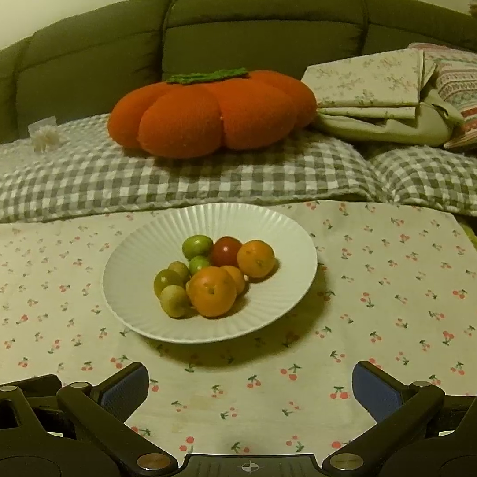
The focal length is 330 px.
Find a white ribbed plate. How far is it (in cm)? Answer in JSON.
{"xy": [145, 308], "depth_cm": 28.8}
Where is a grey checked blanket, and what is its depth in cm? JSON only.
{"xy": [207, 176], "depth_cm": 45.8}
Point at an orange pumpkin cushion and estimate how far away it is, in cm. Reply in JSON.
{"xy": [211, 114], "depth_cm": 40.9}
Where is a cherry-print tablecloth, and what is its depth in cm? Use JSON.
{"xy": [405, 299], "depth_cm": 31.1}
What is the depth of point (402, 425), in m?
0.068
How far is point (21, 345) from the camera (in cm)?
28.8
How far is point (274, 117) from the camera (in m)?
0.426
